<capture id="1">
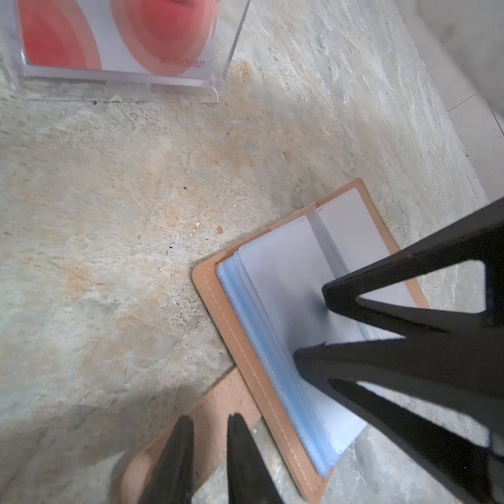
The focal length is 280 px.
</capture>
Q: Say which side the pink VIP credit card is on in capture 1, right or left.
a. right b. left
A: b
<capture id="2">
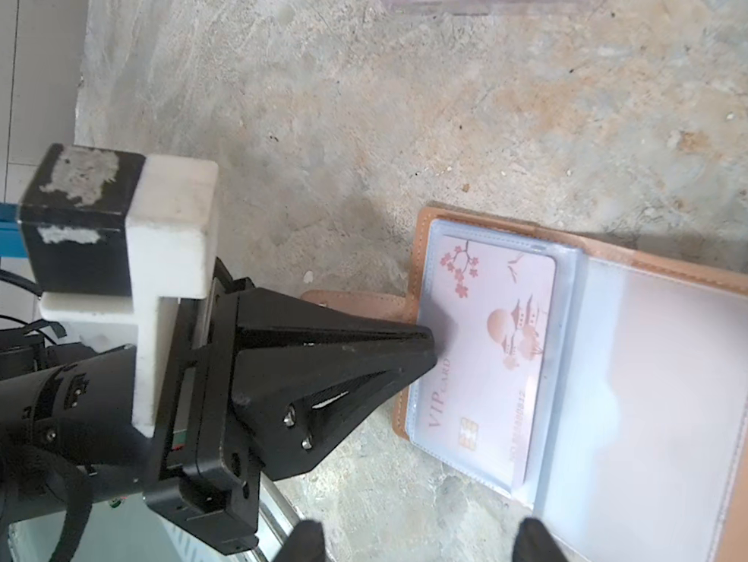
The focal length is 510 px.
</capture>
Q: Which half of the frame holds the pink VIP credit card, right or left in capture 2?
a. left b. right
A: b
